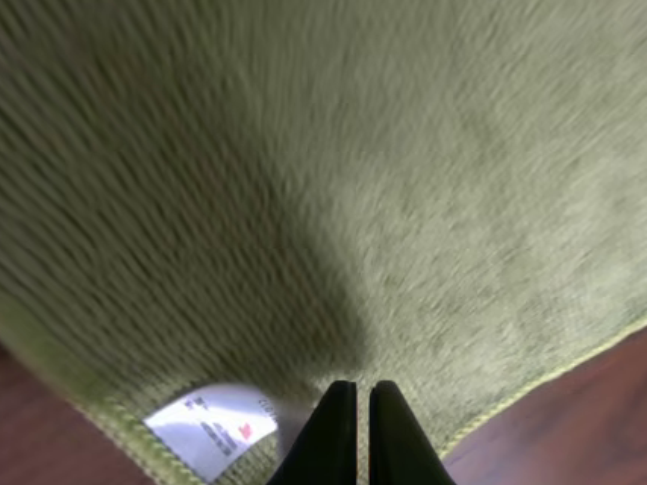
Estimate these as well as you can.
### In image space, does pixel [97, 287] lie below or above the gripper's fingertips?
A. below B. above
B.

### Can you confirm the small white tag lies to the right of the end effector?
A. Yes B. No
B.

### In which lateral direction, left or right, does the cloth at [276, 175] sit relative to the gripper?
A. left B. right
A.

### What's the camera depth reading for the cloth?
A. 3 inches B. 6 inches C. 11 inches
A.

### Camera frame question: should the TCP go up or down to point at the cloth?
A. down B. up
B.

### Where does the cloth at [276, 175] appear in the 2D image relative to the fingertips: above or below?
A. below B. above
B.

